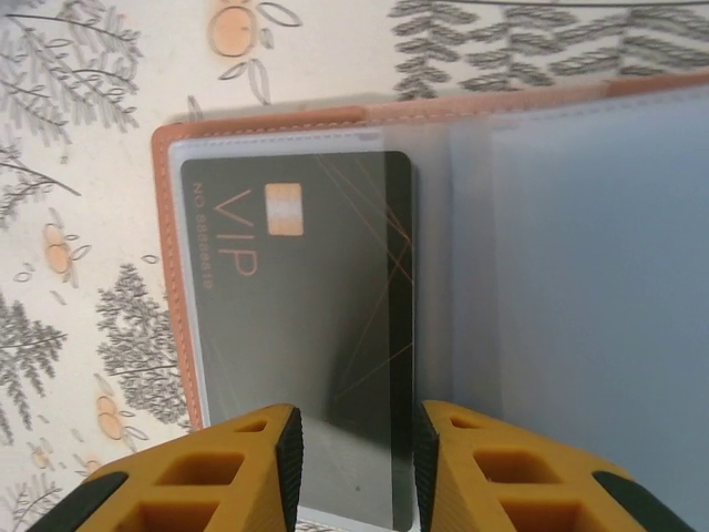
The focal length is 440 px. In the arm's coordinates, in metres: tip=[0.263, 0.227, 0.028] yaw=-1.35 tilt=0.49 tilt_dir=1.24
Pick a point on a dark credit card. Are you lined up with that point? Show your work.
Dark credit card: at (299, 321)
Spot straight below the gripper: (369, 410)
Gap right in the picture ≈ -0.017 m
Gap up in the picture ≈ 0.019 m
Picture right, in the arm's axes = (cos(yaw), sin(yaw)) = (cos(-1.35), sin(-1.35)) = (0.219, -0.976)
Picture up, in the arm's axes = (-sin(yaw), cos(yaw)) = (0.976, 0.219)
Move = gap right × picture right + gap up × picture up = -0.017 × (0.219, -0.976) + 0.019 × (0.976, 0.219) = (0.015, 0.021) m
Target = tip + move = (0.263, 0.227) + (0.015, 0.021) = (0.278, 0.248) m
Distance to move = √(0.015² + 0.021²) = 0.026 m
Lined up (within 0.02 m)? 0.026 ≥ 0.02, so no
